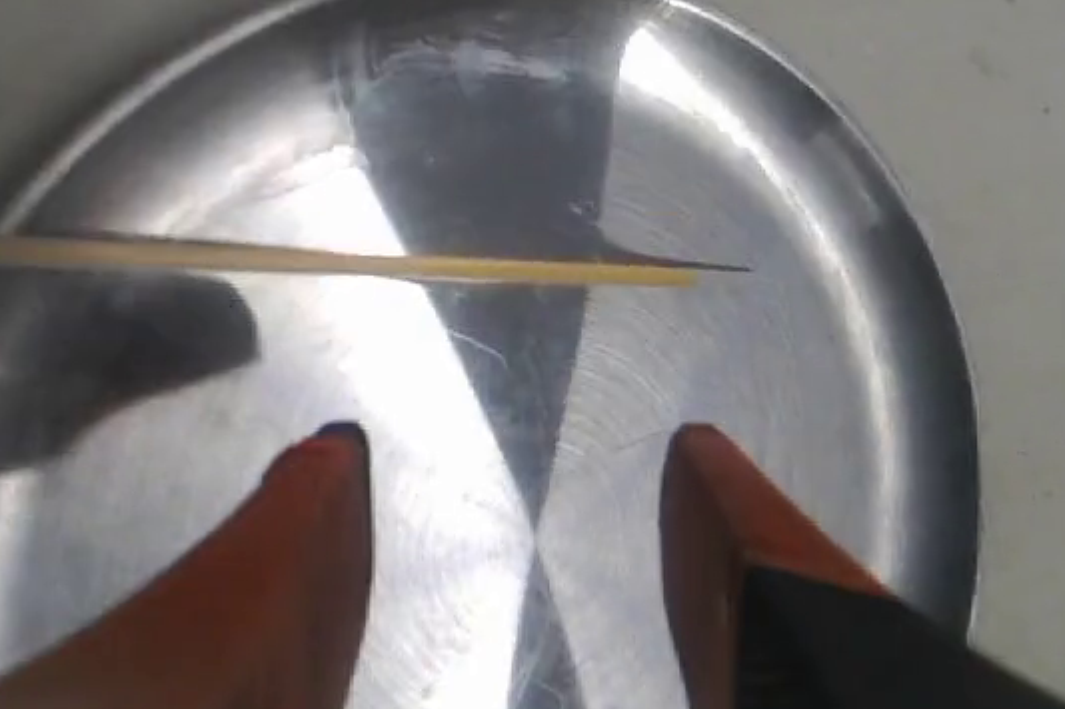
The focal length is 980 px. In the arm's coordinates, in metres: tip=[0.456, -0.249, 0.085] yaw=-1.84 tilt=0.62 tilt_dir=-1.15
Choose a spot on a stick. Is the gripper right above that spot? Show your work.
Stick: pixel (316, 262)
Spot straight below the gripper: (320, 402)
Error right in the picture ≈ -0.001 m
Error up in the picture ≈ 0.027 m
Picture right, in the arm's axes = (cos(yaw), sin(yaw)) = (cos(-1.84), sin(-1.84)) = (-0.266, -0.964)
Picture up, in the arm's axes = (-sin(yaw), cos(yaw)) = (0.964, -0.266)
Move = error right × picture right + error up × picture up = -0.001 × (-0.266, -0.964) + 0.027 × (0.964, -0.266) = (0.026, -0.006) m
Goal = tip + move = (0.456, -0.249) + (0.026, -0.006) = (0.482, -0.255) m
Distance to move = √(0.026² + (-0.006)²) = 0.027 m
Lined up (within 0.02 m)? 0.027 ≥ 0.02, so no
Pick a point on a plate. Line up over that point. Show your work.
Plate: pixel (818, 254)
Spot straight below the gripper: (320, 402)
Error right in the picture ≈ 0.128 m
Error up in the picture ≈ 0.029 m
Picture right, in the arm's axes = (cos(yaw), sin(yaw)) = (cos(-1.84), sin(-1.84)) = (-0.266, -0.964)
Picture up, in the arm's axes = (-sin(yaw), cos(yaw)) = (0.964, -0.266)
Move = error right × picture right + error up × picture up = 0.128 × (-0.266, -0.964) + 0.029 × (0.964, -0.266) = (-0.006, -0.131) m
Goal = tip + move = (0.456, -0.249) + (-0.006, -0.131) = (0.450, -0.380) m
Distance to move = √((-0.006)² + (-0.131)²) = 0.131 m
Lined up before moving (within 0.02 m)? 0.131 ≥ 0.02, so no
